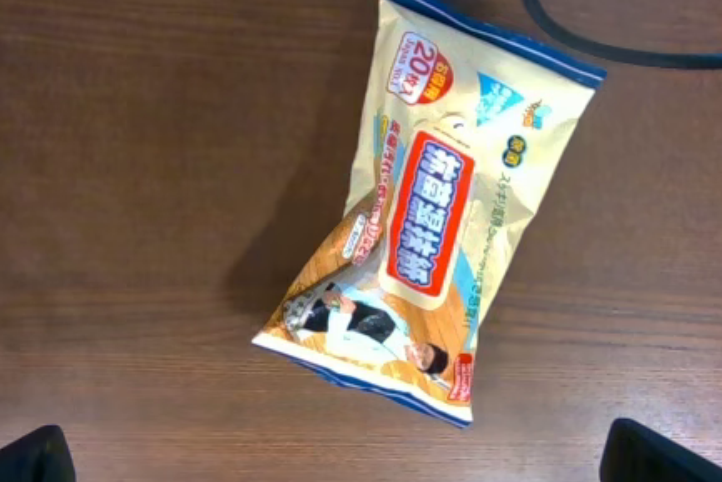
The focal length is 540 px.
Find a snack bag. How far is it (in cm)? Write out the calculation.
Location: (479, 95)
Endpoints: (356, 388), (495, 28)
Span in pixels = √((495 - 356)² + (388 - 28)²) = 386 px
True span ≈ 21.8 cm
Distance = focal length · true span / span in pixels = 540 · 21.8 / 386 = 30.5 cm
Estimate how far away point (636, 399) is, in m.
0.36
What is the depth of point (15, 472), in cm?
7.9
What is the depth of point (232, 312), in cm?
32.9
